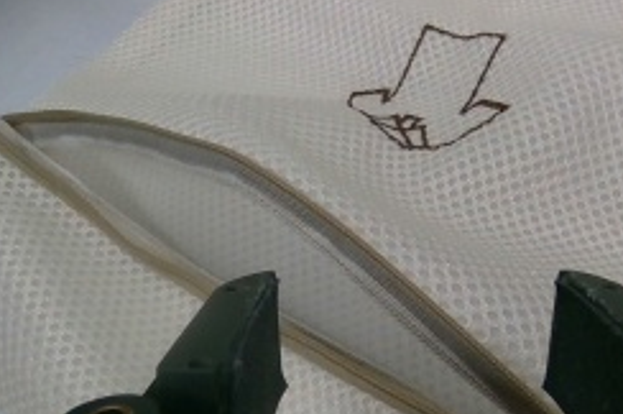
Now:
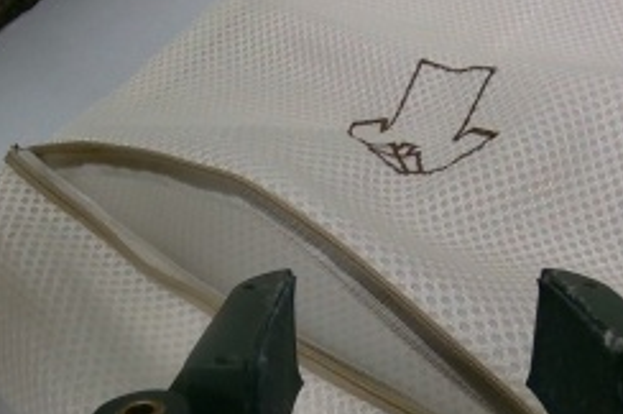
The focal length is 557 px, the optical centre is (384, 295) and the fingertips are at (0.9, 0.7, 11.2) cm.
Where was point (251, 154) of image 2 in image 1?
[244, 126]
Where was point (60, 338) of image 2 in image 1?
[38, 323]
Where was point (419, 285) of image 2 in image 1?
[427, 271]
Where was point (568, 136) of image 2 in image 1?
[584, 110]
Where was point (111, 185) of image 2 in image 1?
[92, 158]
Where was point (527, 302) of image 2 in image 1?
[542, 290]
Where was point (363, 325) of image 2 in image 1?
[365, 311]
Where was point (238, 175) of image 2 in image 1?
[230, 149]
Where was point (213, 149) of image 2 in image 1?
[202, 120]
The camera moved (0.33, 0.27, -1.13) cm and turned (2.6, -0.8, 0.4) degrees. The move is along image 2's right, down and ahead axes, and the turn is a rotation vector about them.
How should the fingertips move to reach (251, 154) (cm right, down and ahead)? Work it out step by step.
Match in image 1: (244, 126)
Lens distortion: small
Without the rotation = (244, 126) rotated by (-2.6, 0.8, -0.4) degrees = (253, 155)
Disparity in x = 253 − 251 = 2 px, too small to triangulate
Estimated depth ≈ 17.6 cm
Right of the camera = (x − centre x) × depth / focal length = (251 − 384) × 17.6 / 557 = -4.2 cm
Down from the camera = (y − centre y) × depth / focal length = (154 − 295) × 17.6 / 557 = -4.5 cm
Offset = (right, down, depth) − fingertips = (-4.2, -4.5, 17.6) − (0.9, 0.7, 11.2) = (-5.1, -5.2, 6.4) cm
Between the fingers? no
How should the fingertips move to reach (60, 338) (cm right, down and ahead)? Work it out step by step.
Match in image 1: (38, 323)
Lens distortion: small, but there's too little parallax to triangulate reliably
Estimated depth ≈ 17.9 cm
Right of the camera = (x − centre x) × depth / focal length = (60 − 384) × 17.9 / 557 = -10.4 cm
Down from the camera = (y − centre y) × depth / focal length = (338 − 295) × 17.9 / 557 = 1.4 cm
Offset = (right, down, depth) − fingertips = (-10.4, 1.4, 17.9) − (0.9, 0.7, 11.2) = (-11.3, 0.7, 6.7) cm
Between the fingers? no
